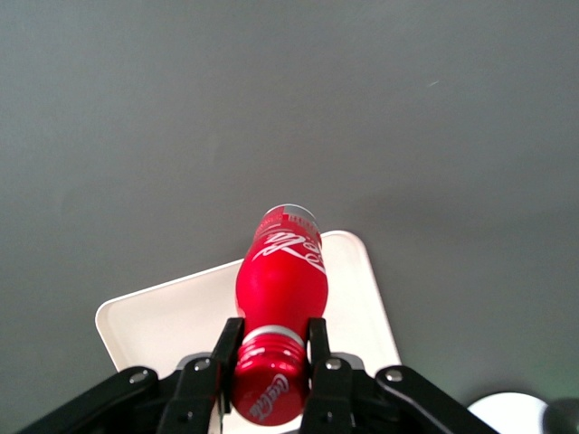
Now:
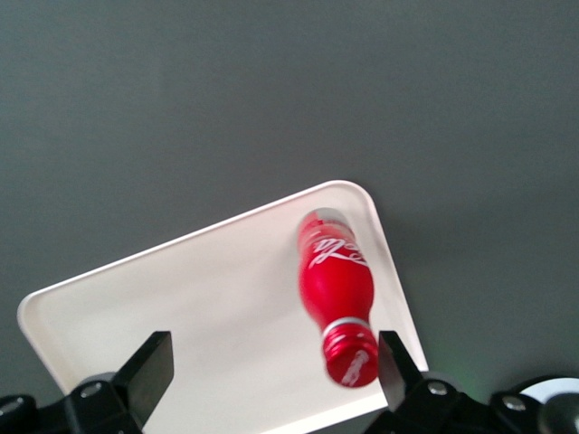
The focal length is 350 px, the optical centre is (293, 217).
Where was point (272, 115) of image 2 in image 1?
[292, 182]
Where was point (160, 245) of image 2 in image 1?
[204, 271]
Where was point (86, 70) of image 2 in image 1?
[164, 146]
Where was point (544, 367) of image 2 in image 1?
[498, 384]
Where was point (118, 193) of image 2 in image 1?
[177, 232]
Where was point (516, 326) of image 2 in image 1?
[475, 349]
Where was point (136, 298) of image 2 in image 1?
[182, 310]
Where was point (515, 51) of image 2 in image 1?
[468, 146]
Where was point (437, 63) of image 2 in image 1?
[412, 152]
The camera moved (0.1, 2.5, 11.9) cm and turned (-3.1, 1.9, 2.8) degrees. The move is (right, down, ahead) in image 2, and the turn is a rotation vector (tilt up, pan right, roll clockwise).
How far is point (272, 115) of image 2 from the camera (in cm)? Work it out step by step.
In image 1: (292, 182)
Lens distortion: small
Corrected for the turn = (292, 182) rotated by (3.1, -1.9, -2.8) degrees = (278, 163)
Shift in y = 163 - 115 = 48 px
Pixels from centre = 163 - 217 = -54 px
Depth = (focal length × move down - pixels from centre × move ahead) / shift = (350 × 2.5 - (-54) × 11.9) / 48 = (875 - (-642.6)) / 48 = 1517.6 / 48 = 31.6 cm
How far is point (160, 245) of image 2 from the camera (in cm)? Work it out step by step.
In image 1: (204, 271)
Lens distortion: small
Corrected for the turn = (204, 271) rotated by (3.1, -1.9, -2.8) degrees = (195, 257)
Shift in x = 195 - 160 = 35 px
Pixels from centre = 195 - 293 = -98 px
Depth = (focal length × move right - pixels from centre × move ahead) / shift = (350 × 0.1 - (-98) × 11.9) / 35 = (35 - (-1166.2)) / 35 = 1201.2 / 35 = 34.3 cm
